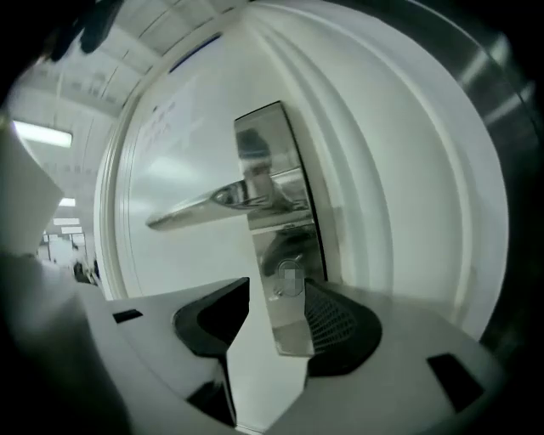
1. At which pixel can you see the rectangular brushed-steel plate, and how far away, in meters?
[269, 161], 0.133 meters
2. Point to the slim lever handle.
[191, 208]
3. Checking: how far is the spot at pixel [333, 194] from my camera right now (meters)?
0.113
4. Taking 0.06 meters as the threshold, is the spot at pixel [308, 124] beyond it from the camera? (Y/N)
Y
